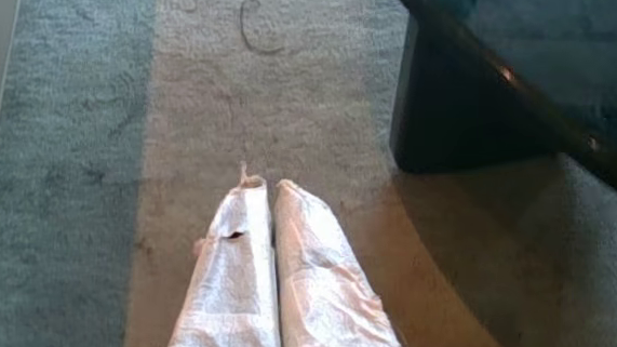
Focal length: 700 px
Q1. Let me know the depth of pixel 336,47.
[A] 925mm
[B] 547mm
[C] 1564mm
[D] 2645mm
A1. A

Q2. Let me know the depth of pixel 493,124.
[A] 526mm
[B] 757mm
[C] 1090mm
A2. B

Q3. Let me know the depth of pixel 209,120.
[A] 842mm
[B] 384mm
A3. A

